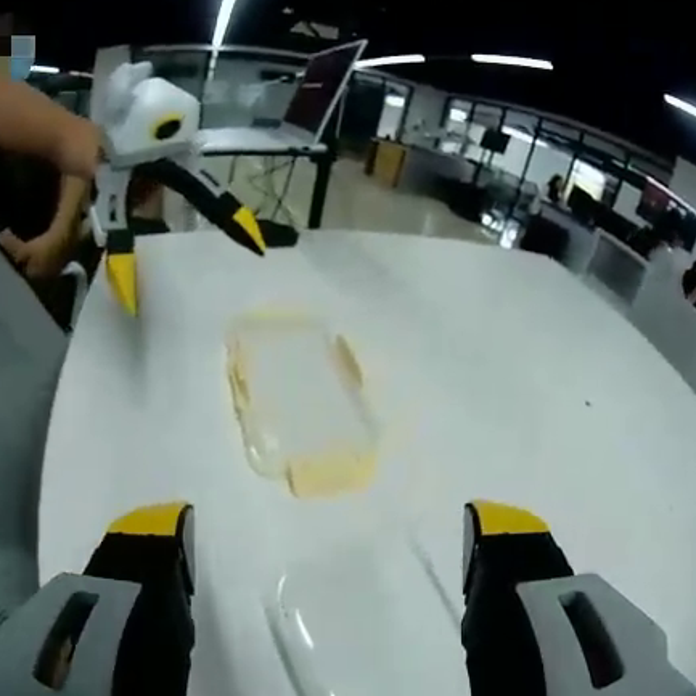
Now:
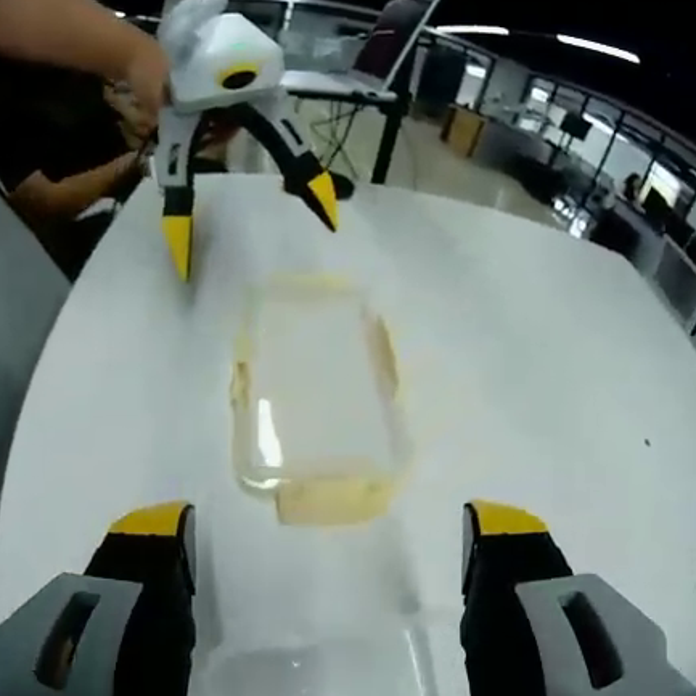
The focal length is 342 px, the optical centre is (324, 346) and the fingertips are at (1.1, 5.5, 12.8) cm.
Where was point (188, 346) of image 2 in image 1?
[186, 379]
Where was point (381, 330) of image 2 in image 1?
[344, 348]
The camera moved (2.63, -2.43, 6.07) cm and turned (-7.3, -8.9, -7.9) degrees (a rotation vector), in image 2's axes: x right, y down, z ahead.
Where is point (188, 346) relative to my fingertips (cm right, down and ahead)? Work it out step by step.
Match in image 1: (186, 379)
Lens distortion: small
Without the rotation = (186, 379) rotated by (7.3, 8.9, 7.9) degrees = (244, 320)
Disparity in x = 244 - 188 = 56 px
Pixels from centre = 244 - 324 = -80 px
Depth = (focal length · move right - pixels from centre · move ahead) / disparity = (342 · 2.63 - (-80) · 6.07) / 56 = (899.46 - (-485.6)) / 56 = 1385.06 / 56 = 24.7 cm
Right of the camera ≈ -10.4 cm
Down from the camera ≈ 0.0 cm
Offset = (right, down, depth) - fingertips = (-10.4, 0.0, 24.7) - (1.1, 5.5, 12.8) = (-11.5, -5.5, 11.9) cm
Between the fingers? no
